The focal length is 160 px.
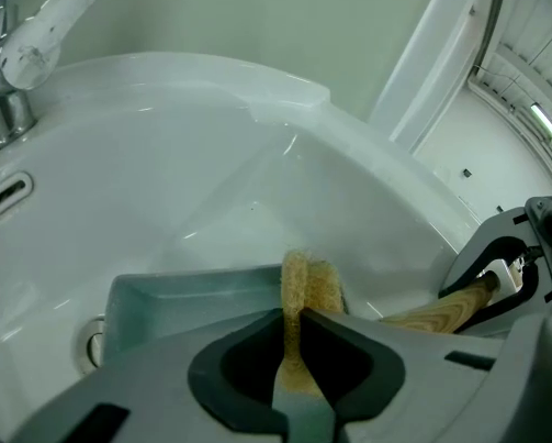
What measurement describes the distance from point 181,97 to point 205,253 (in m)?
0.166

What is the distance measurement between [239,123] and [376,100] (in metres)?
1.118

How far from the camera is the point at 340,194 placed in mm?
187

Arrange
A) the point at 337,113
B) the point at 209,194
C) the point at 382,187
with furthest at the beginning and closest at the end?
1. the point at 337,113
2. the point at 209,194
3. the point at 382,187

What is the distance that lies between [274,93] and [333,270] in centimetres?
29.6

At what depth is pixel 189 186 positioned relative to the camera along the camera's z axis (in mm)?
163

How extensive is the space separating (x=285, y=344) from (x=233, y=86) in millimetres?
301

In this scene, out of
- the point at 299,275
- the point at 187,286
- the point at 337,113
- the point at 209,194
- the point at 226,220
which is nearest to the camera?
the point at 299,275

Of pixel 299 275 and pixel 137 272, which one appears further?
pixel 137 272

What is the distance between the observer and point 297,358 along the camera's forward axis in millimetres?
91

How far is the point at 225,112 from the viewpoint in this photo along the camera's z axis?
5.88 inches

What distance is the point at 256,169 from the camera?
0.697 feet

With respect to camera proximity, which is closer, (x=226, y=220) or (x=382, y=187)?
(x=382, y=187)

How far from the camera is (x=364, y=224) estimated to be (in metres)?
0.177

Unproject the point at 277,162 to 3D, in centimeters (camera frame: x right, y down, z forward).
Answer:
(0.1, -8.0, 21.7)

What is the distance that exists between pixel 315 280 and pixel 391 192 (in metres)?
0.134

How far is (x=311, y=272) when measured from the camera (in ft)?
0.372

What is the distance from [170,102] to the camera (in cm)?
11.5

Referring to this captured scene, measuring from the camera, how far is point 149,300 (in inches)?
5.16

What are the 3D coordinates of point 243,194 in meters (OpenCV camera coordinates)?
(-0.044, -0.037, 0.220)

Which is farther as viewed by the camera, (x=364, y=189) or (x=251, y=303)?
(x=364, y=189)

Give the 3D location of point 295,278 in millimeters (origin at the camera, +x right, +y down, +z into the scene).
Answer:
(13, 39, 108)

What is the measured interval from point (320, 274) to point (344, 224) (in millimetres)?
101
